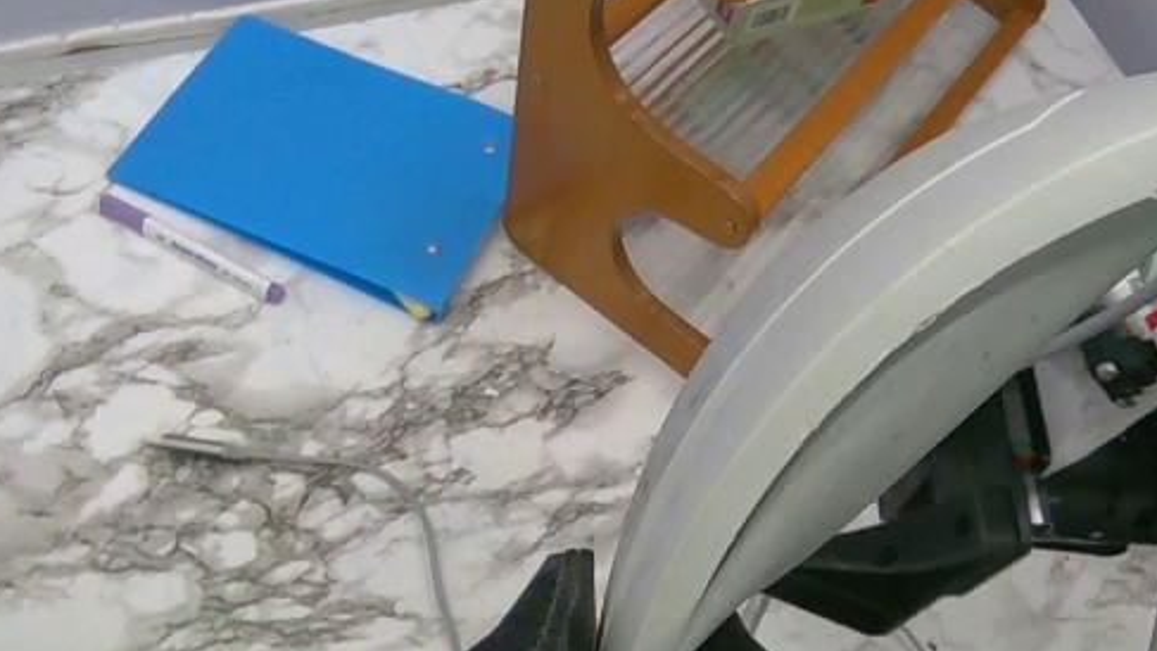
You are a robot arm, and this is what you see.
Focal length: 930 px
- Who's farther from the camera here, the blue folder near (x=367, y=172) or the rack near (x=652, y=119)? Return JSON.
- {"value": "blue folder"}
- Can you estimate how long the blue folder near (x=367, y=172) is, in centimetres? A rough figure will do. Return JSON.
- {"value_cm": 23}
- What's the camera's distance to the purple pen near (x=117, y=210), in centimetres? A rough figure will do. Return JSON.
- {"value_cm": 57}
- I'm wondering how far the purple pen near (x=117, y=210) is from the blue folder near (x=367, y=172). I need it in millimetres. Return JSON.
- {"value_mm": 150}
